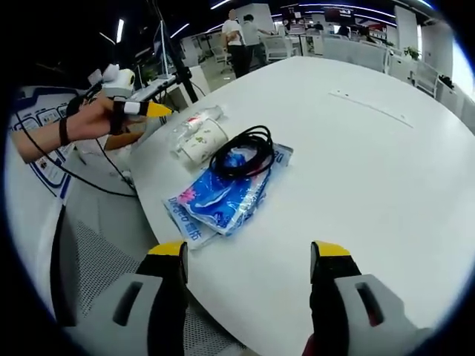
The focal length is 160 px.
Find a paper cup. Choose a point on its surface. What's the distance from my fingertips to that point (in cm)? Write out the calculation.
Where the fingertips would meet: at (257, 237), depth ≈ 12.8 cm
Paper cup: at (210, 137), depth ≈ 28.5 cm
Forward = object depth − fingertip depth = 28.5 − 12.8 = 15.7 cm
Right of the fingertips ≈ -7.6 cm
Down from the fingertips ≈ -12.4 cm
Distance = √(forward² + right² + down²) = √(15.7² + (-7.6)² + (-12.4)²) = 21.4 cm
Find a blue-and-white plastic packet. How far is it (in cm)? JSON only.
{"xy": [221, 203], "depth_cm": 21.6}
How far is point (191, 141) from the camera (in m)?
0.28
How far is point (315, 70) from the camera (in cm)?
55.3
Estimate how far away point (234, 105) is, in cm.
45.2
